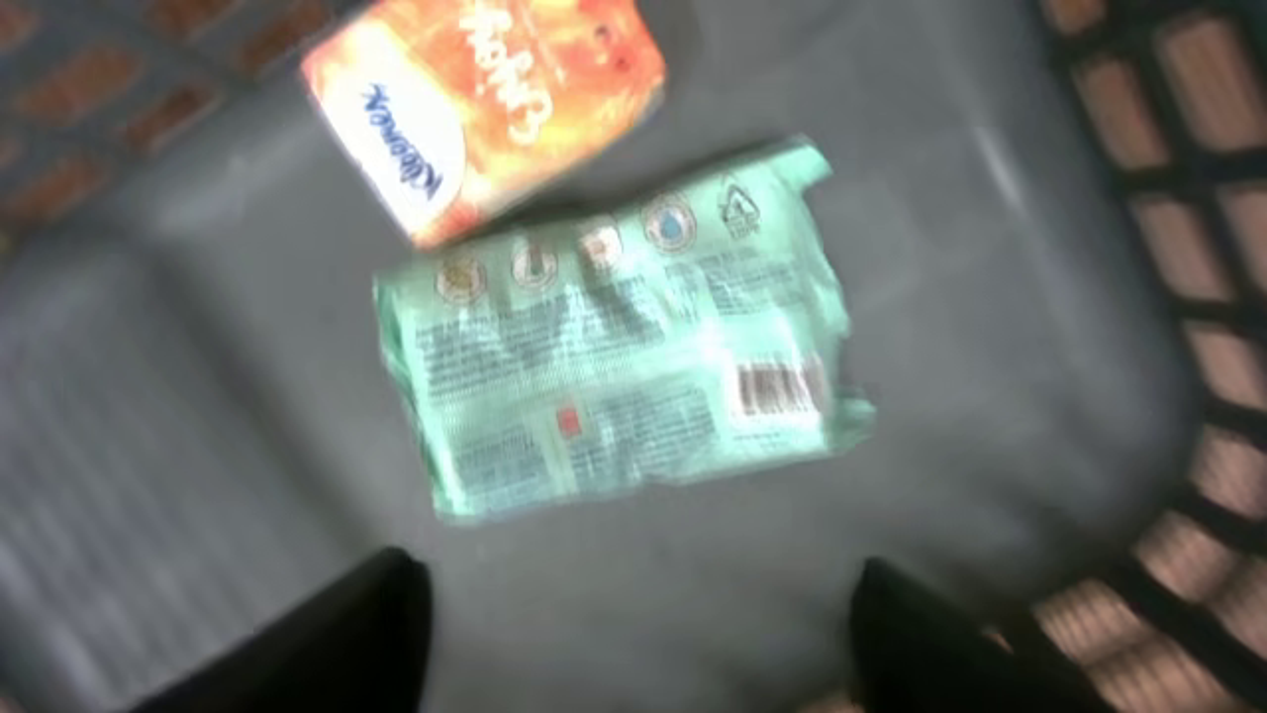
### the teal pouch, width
7.2 centimeters

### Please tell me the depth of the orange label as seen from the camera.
15.3 centimeters

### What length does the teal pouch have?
11.8 centimeters

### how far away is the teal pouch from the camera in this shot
16.6 centimeters

